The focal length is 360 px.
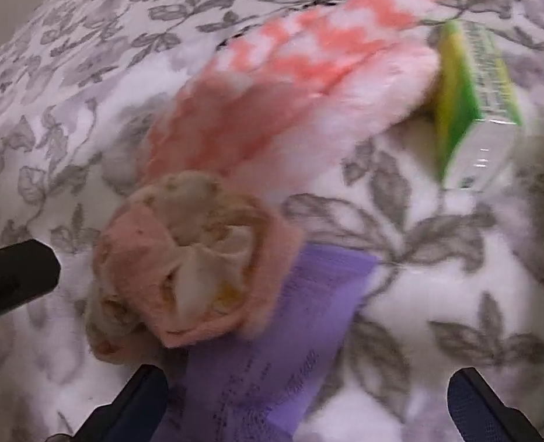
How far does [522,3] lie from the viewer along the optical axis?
0.18 metres

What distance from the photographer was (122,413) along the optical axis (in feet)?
0.26

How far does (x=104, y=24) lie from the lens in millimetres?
300

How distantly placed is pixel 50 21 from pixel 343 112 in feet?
1.61

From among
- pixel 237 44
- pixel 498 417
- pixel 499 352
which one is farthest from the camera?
pixel 237 44

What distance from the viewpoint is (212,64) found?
0.508ft

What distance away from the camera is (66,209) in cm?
19.2

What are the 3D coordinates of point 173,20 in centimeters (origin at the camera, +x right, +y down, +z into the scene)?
(-8.4, -16.7, 25.7)

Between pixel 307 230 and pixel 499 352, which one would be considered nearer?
pixel 499 352

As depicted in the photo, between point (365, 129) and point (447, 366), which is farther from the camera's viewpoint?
point (365, 129)

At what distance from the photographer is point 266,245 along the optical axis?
10.9 centimetres

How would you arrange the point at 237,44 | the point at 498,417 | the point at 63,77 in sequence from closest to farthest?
the point at 498,417, the point at 237,44, the point at 63,77

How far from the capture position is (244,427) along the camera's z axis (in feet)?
0.35

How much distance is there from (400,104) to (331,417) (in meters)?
0.12

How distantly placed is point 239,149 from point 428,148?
0.09m

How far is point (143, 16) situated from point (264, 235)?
0.28 metres

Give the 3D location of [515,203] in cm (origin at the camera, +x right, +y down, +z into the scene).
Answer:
(10.5, -1.1, 13.0)

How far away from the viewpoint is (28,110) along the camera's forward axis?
26.9cm

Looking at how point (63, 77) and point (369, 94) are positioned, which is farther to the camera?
point (63, 77)

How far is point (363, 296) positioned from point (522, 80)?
155mm

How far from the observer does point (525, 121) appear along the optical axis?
14.5 centimetres

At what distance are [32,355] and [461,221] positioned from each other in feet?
0.74

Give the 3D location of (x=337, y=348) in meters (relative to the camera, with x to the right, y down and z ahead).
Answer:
(0.023, 0.046, 0.122)
